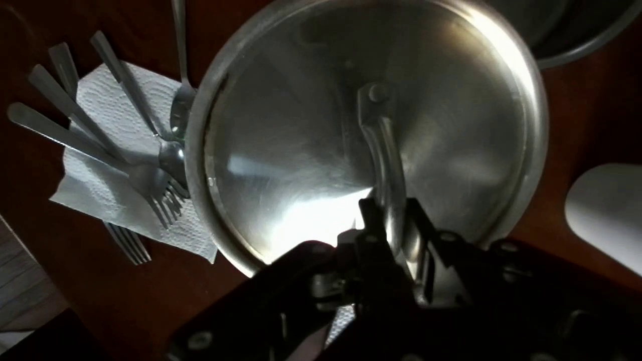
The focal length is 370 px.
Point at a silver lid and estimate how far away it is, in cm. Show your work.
Pixel: (321, 140)
Edge pixels: (186, 148), (546, 101)
Apparent span = √((546 - 186)² + (148 - 101)²) = 363 px
Actual span ≈ 17.4 cm
Distance from the camera = focal length · actual span / apparent span = 370 · 17.4 / 363 = 17.7 cm
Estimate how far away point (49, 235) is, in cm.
35.8
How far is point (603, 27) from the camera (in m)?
0.230
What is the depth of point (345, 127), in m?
0.178
